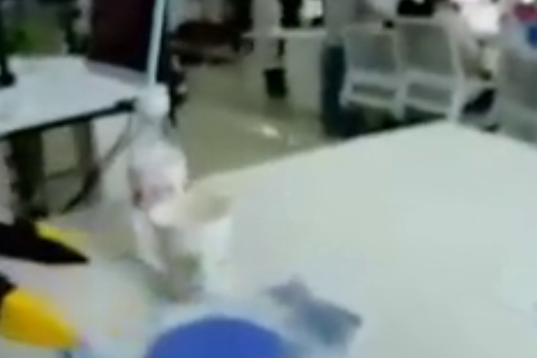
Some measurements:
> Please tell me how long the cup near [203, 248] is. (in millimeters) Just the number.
96
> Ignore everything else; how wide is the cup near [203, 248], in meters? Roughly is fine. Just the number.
0.06
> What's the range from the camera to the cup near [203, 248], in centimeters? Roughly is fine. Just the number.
42
